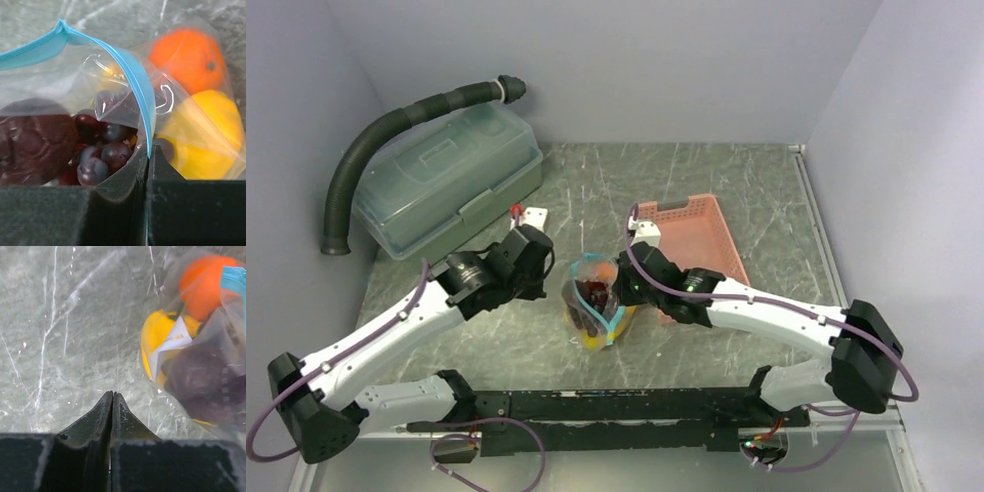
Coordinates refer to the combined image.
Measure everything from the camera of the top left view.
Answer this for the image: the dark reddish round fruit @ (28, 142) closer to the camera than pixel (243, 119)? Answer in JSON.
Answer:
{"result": true}
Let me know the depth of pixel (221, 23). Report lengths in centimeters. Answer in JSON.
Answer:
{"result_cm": 22.7}
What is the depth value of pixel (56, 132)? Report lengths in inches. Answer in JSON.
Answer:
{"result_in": 6.9}
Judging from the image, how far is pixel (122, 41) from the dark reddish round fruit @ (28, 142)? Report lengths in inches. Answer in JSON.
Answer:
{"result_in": 7.1}
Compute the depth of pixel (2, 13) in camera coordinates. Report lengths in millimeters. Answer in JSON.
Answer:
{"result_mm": 386}
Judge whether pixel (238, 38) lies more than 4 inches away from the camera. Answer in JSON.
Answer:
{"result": true}
